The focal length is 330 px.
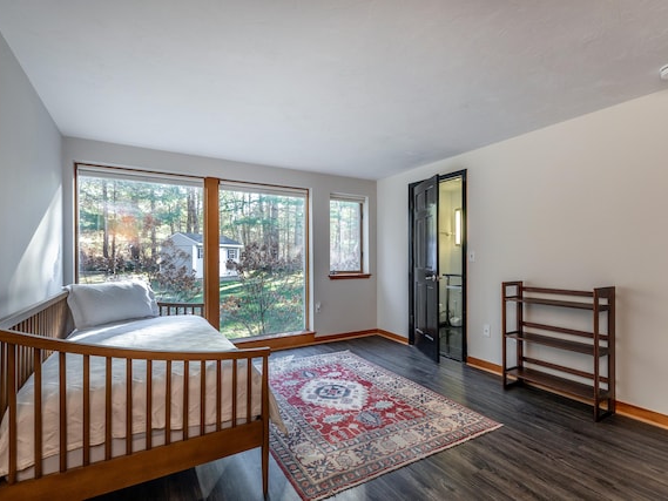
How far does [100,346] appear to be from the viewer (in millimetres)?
1387

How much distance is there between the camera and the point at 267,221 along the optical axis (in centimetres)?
423

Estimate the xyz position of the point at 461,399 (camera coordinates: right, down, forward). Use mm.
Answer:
(1064, 1237, 2693)

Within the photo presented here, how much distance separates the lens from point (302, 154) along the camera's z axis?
3.67 m

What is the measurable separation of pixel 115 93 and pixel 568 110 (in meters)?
3.37

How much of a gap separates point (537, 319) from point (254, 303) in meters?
3.10

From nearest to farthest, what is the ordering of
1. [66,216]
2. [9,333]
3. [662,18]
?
[9,333] → [662,18] → [66,216]

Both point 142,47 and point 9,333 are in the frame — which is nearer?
point 9,333

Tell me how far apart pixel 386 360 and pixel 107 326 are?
2.71 metres

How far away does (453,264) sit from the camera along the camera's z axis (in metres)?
5.21

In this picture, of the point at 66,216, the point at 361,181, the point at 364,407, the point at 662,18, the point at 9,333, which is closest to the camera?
the point at 9,333

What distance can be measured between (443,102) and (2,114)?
8.80 ft

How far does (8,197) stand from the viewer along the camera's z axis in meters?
1.86

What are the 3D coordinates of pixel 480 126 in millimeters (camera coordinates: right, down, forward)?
(1295, -1097, 2855)

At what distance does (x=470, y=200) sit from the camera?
3.58 metres

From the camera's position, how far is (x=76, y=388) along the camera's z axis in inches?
56.0

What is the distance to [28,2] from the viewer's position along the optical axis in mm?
1480

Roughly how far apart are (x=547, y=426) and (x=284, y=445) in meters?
1.81

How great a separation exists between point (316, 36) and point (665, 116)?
2.46 m

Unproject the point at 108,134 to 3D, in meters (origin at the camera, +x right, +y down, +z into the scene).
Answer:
(-2.10, -1.08, 3.08)

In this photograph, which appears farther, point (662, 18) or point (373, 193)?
point (373, 193)

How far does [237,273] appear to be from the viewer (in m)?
4.03
